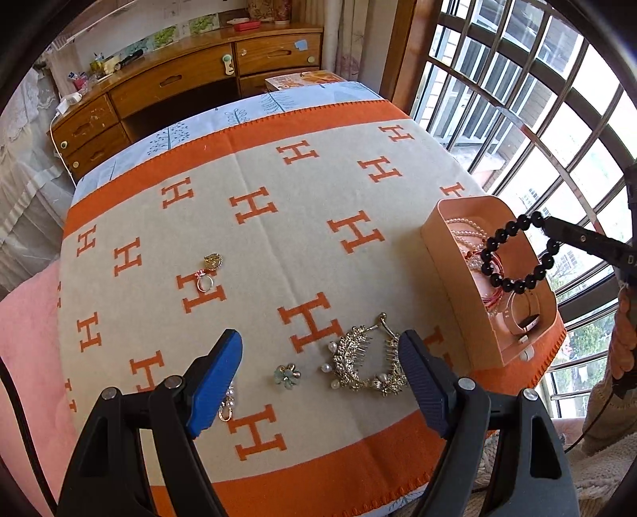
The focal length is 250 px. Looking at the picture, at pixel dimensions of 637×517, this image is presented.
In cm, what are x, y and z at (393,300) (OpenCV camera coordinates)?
(7.3, 2.9, 22.8)

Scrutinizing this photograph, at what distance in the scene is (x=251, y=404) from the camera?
0.184 m

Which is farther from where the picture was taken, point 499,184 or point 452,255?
point 499,184

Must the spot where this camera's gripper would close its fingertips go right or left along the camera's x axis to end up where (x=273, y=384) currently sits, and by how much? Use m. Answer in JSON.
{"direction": "left", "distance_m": 0.037}

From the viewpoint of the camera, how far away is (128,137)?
2.174 feet

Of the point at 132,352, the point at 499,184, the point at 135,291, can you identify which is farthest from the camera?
the point at 499,184

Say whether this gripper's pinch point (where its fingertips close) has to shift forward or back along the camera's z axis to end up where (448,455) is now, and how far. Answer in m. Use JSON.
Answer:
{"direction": "back", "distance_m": 0.088}

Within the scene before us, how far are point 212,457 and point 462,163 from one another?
70.97 inches

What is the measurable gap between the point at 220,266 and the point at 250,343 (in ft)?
0.278

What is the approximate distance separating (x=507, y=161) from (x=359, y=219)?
79.94 inches

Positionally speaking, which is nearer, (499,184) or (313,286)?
(313,286)

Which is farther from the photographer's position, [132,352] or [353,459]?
[132,352]

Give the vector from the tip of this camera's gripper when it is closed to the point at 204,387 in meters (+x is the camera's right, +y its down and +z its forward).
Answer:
(-0.039, 0.007, -0.058)

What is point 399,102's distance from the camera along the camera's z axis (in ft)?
2.383

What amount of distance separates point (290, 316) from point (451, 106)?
4.603ft

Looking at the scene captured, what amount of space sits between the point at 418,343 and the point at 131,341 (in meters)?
0.263

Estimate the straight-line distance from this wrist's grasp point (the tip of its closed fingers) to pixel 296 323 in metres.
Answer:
0.088

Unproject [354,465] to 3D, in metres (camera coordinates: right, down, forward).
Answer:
(0.032, 0.171, 0.163)

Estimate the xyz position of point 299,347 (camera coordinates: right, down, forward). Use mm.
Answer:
(-15, 68, 207)

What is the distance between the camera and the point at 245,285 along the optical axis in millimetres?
228

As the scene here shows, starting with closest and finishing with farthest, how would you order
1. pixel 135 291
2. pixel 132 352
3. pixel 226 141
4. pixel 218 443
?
pixel 218 443 < pixel 132 352 < pixel 135 291 < pixel 226 141

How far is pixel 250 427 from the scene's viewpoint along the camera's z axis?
175mm

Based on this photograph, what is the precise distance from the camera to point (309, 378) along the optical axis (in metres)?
0.196

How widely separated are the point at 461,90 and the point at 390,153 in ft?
3.828

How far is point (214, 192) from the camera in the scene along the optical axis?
0.904 feet

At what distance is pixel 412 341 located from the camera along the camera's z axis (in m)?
0.101

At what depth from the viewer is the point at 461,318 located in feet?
0.700
